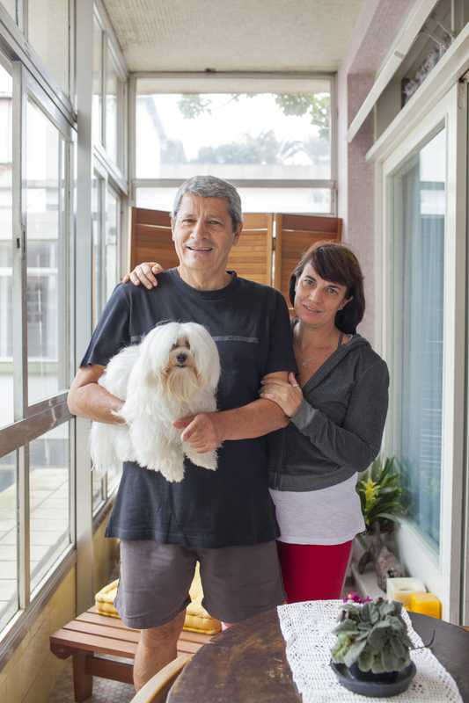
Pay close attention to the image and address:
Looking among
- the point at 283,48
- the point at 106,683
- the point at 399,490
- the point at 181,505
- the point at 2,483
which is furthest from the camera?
the point at 283,48

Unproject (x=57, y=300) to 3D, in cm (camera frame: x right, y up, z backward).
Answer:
(-89, 26, -330)

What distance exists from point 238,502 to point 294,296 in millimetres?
681

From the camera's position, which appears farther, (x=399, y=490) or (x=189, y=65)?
(x=189, y=65)

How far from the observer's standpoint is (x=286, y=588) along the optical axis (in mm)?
1898

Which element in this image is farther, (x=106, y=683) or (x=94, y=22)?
(x=94, y=22)

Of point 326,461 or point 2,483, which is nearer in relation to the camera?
point 326,461

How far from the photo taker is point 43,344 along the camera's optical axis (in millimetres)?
3043

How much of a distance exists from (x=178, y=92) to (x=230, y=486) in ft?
13.4

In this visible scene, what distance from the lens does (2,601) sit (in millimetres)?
2387

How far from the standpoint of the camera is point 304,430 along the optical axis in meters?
1.79

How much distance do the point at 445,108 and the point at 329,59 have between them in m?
2.05

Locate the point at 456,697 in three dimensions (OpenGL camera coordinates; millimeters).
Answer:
(367, -573, -1084)

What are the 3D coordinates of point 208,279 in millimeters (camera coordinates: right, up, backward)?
(-71, 195, -1760)

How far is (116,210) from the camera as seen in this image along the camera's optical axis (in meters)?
4.88

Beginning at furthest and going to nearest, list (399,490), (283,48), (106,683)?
(283,48), (399,490), (106,683)

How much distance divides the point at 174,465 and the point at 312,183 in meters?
3.75

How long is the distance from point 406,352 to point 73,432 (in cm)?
198

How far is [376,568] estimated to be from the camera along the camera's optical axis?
3826mm

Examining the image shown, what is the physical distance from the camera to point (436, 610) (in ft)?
9.99

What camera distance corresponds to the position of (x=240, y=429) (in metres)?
1.65

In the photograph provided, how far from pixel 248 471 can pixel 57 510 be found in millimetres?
1811

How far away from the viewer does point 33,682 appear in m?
2.55
